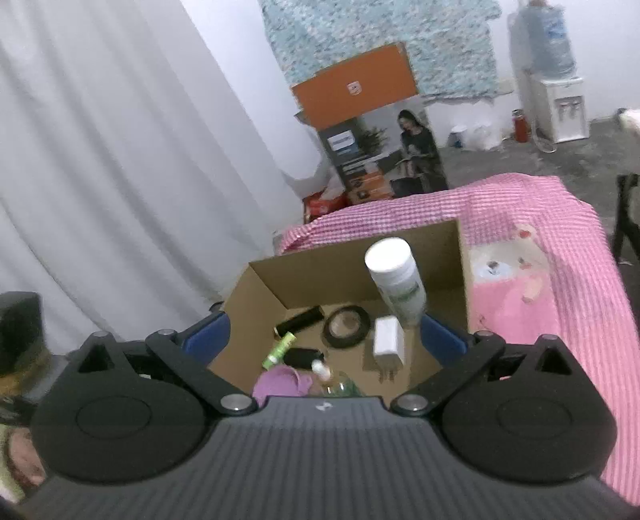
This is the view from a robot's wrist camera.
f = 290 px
The distance between the camera and point (127, 221) comes out to 1056 millimeters.
From where the picture was taken, point (505, 370) is about 73 millimeters away.
Point (253, 70) is at a depth of 1452 millimeters.
